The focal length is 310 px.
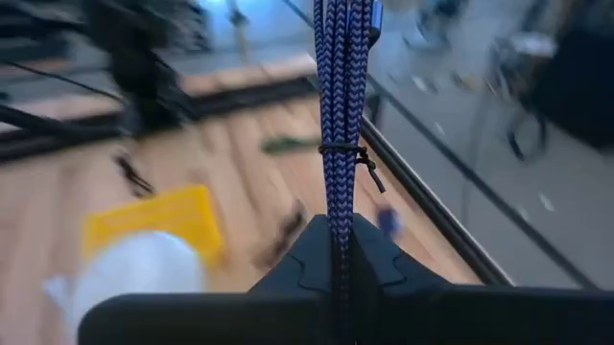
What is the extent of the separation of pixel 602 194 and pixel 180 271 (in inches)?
89.80

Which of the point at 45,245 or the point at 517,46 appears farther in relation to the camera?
the point at 517,46

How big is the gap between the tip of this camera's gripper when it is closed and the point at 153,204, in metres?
0.381

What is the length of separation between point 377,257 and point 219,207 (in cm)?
43.8

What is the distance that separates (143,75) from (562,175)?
219.9cm

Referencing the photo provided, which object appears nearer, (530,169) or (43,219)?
(43,219)

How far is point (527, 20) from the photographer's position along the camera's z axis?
2.683 metres

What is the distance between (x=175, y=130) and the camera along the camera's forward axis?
60.4 cm

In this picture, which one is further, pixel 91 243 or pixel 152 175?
pixel 152 175

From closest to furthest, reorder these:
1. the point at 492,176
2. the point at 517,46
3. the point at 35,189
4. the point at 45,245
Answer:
1. the point at 45,245
2. the point at 35,189
3. the point at 492,176
4. the point at 517,46

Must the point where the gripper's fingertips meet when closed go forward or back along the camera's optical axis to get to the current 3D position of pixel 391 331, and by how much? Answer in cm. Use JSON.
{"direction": "back", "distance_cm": 5.2}

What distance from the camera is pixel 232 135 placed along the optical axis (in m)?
0.600

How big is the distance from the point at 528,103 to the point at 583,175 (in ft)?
2.215

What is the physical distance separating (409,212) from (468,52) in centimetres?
297.1

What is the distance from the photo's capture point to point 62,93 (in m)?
0.673

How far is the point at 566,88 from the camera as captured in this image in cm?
200.8

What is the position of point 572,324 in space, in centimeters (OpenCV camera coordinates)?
(3.1, 1.7, 3.6)

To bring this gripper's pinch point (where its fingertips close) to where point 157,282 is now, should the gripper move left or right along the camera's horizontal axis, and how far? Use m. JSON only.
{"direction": "left", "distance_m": 0.119}

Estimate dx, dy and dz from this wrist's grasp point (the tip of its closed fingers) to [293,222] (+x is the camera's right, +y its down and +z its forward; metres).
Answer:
(-0.029, 0.054, 0.357)

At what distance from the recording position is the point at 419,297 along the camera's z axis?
0.049 meters

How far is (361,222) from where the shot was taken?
0.095 m

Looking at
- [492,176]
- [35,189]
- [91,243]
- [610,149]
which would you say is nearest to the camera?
[91,243]

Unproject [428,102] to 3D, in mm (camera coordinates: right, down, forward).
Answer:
(905, -530, 2287)

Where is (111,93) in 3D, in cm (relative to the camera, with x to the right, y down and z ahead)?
(-42.3, -17.6, 67.5)

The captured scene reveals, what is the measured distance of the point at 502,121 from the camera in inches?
84.57

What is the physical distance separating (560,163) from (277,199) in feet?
6.920

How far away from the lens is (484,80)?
251.8 cm
